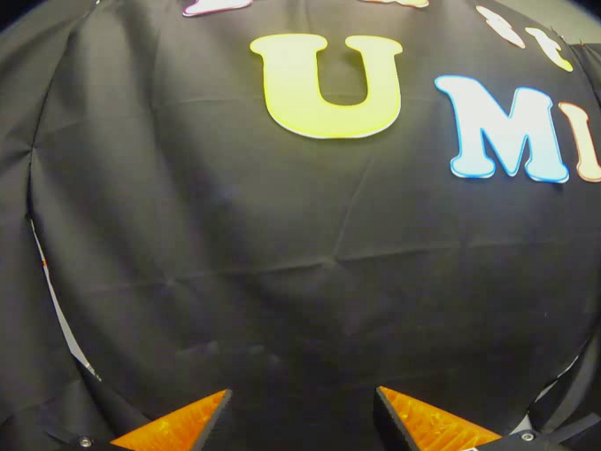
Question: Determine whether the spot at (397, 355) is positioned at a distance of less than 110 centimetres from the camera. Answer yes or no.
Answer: Yes

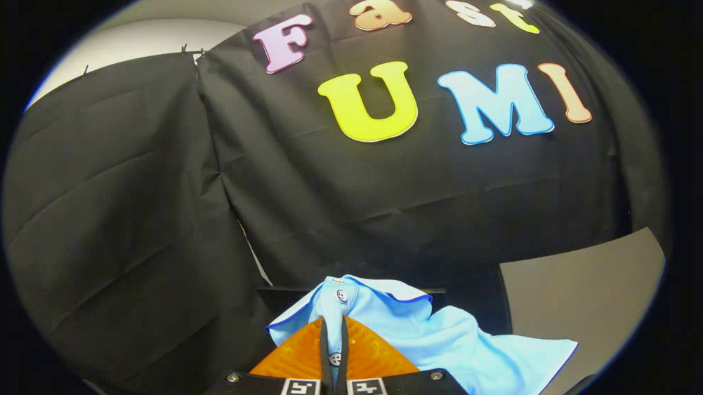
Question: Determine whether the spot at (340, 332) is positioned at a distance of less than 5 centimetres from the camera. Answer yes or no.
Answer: No

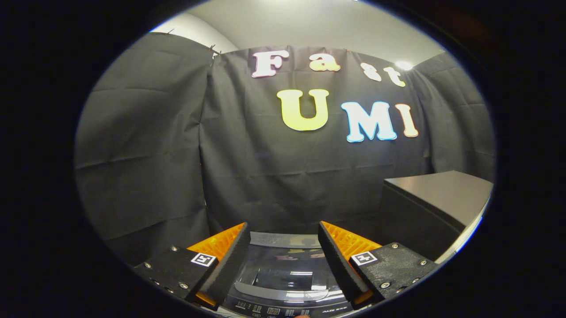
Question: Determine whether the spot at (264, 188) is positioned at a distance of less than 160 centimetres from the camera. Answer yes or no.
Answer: Yes

